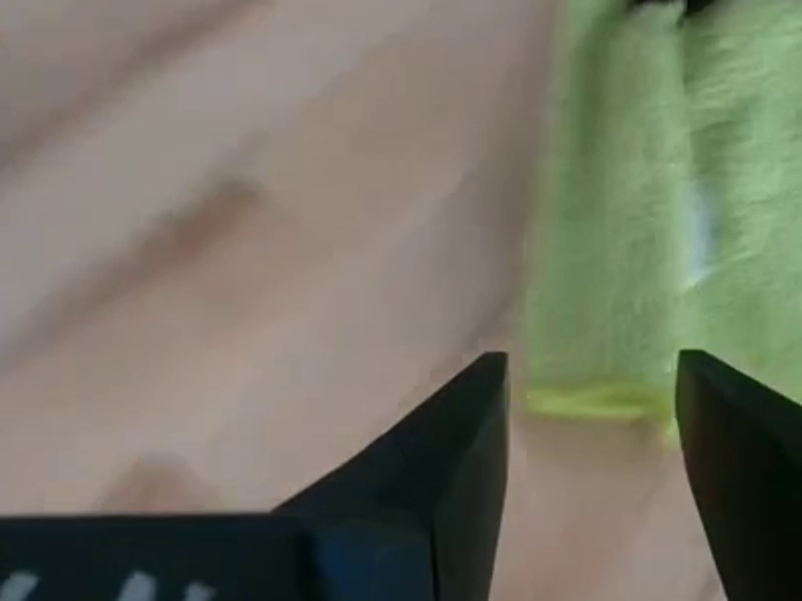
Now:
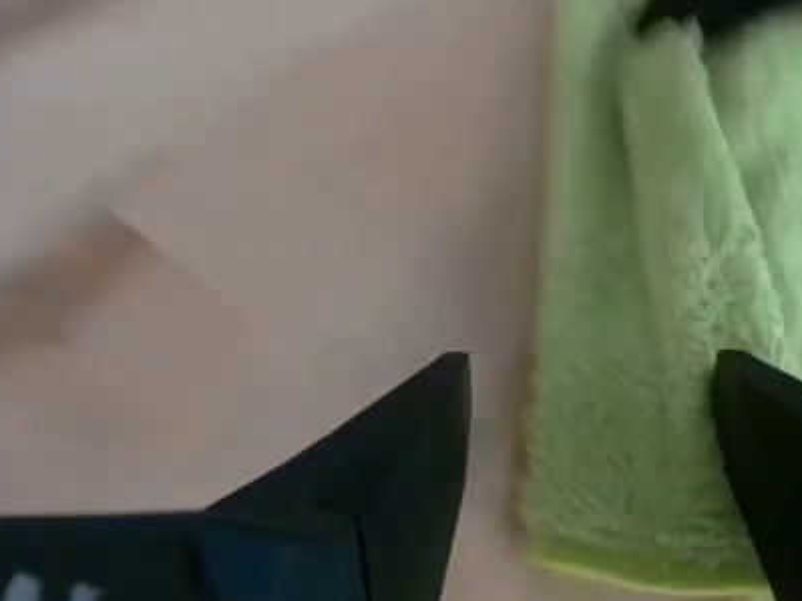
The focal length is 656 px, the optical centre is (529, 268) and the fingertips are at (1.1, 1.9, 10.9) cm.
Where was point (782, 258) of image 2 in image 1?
[741, 190]
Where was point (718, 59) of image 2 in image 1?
[694, 28]
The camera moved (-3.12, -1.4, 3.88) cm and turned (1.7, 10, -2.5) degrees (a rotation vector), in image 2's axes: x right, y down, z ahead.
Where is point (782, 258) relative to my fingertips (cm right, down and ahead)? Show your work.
Match in image 1: (741, 190)
Lens distortion: small
Without the rotation = (741, 190) rotated by (-1.7, -10, 2.5) degrees = (622, 219)
Disparity in x = 622 - 782 = -160 px
Pixels from centre = 622 - 529 = 93 px
Depth = (focal length * move right - pixels from centre * move ahead) / disparity = (656 * (-3.12) - 93 * 3.88) / (-160) = (-2046.72 - 360.84) / (-160) = -2407.56 / (-160) = 15.0 cm
Right of the camera = (x - centre x) * depth / focal length = (782 - 529) * 15.0 / 656 = 5.8 cm
Down from the camera = (y - centre y) * depth / focal length = (258 - 268) * 15.0 / 656 = -0.2 cm
Offset = (right, down, depth) - fingertips = (5.8, -0.2, 15.0) - (1.1, 1.9, 10.9) = (4.7, -2.1, 4.1) cm
Between the fingers? no
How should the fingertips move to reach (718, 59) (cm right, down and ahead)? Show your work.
Match in image 1: (694, 28)
Lens distortion: small
Without the rotation = (694, 28) rotated by (-1.7, -10, 2.5) degrees = (585, 61)
Disparity in x = 585 - 718 = -133 px
Pixels from centre = 585 - 529 = 56 px
Depth = (focal length * move right - pixels from centre * move ahead) / disparity = (656 * (-3.12) - 56 * 3.88) / (-133) = (-2046.72 - 217.28) / (-133) = -2264 / (-133) = 17.0 cm
Right of the camera = (x - centre x) * depth / focal length = (718 - 529) * 17.0 / 656 = 4.9 cm
Down from the camera = (y - centre y) * depth / focal length = (59 - 268) * 17.0 / 656 = -5.4 cm
Offset = (right, down, depth) - fingertips = (4.9, -5.4, 17.0) - (1.1, 1.9, 10.9) = (3.8, -7.3, 6.1) cm
Between the fingers? no
